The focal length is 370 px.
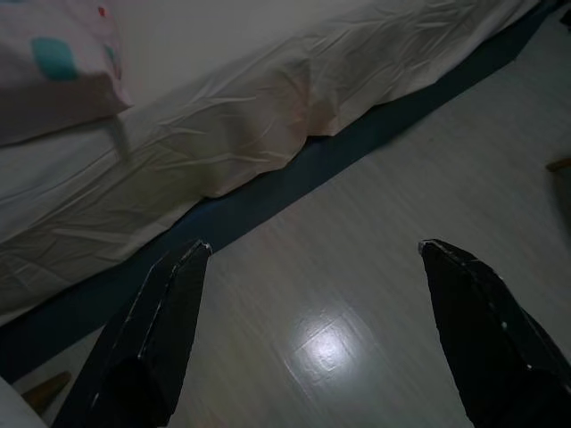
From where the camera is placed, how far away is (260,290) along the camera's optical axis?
32.41 inches

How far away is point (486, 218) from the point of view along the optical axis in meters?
0.918

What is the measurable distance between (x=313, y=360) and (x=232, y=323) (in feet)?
0.621

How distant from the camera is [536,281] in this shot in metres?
0.849

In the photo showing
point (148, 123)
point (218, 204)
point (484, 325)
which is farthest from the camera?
point (218, 204)

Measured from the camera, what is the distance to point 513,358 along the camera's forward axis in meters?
0.068

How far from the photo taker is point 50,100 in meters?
0.384

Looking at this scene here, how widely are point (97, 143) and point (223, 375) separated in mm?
525

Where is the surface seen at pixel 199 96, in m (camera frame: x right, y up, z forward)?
(-0.117, 0.159, 0.486)

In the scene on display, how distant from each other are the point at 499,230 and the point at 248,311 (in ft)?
2.113

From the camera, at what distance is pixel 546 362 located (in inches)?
2.54

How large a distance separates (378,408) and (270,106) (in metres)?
0.610

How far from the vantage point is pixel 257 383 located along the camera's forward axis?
73.9 cm

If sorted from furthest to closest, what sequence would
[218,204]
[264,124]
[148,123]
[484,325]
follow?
1. [218,204]
2. [264,124]
3. [148,123]
4. [484,325]

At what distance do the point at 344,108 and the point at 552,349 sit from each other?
26.18 inches

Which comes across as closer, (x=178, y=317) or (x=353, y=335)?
(x=178, y=317)

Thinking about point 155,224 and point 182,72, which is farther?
point 155,224

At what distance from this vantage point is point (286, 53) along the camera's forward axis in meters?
0.522

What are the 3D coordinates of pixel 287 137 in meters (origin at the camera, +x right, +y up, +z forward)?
(0.001, 0.134, 0.629)

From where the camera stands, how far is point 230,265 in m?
0.848

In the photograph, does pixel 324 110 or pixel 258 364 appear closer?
pixel 324 110

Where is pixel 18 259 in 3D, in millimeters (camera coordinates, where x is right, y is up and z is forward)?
(-334, -53, 453)

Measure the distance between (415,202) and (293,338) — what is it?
0.455 meters
